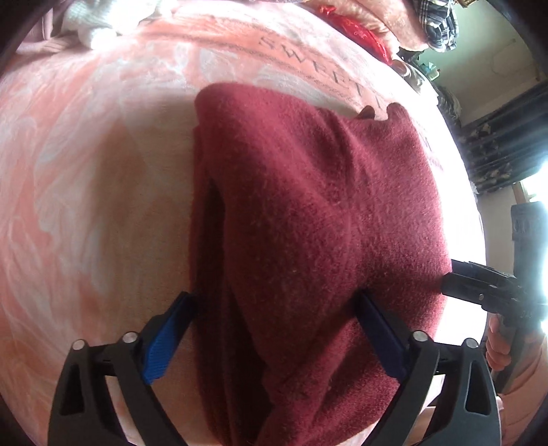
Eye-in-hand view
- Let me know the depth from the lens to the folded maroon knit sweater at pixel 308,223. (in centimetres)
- It's roughly 8.7 centimetres from the lens.
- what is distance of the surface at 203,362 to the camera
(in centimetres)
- Estimated at 10.8 centimetres.
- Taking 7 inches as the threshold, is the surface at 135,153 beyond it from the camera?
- No
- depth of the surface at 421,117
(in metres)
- Estimated at 0.399 metres.
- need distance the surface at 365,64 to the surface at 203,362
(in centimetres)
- 60.5 centimetres
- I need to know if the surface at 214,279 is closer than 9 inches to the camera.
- Yes
